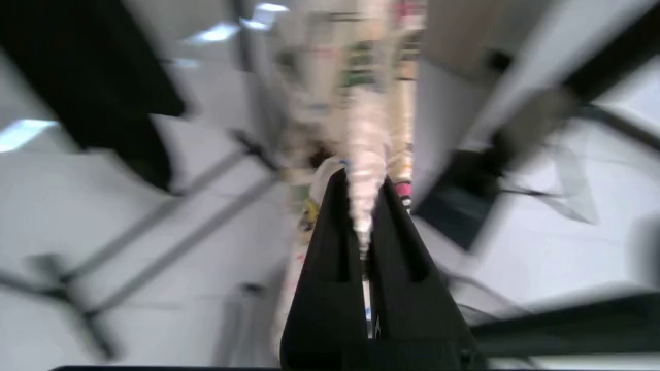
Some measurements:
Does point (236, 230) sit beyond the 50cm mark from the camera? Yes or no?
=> yes
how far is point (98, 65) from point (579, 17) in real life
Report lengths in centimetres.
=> 97.1cm
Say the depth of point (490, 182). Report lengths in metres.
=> 0.642m
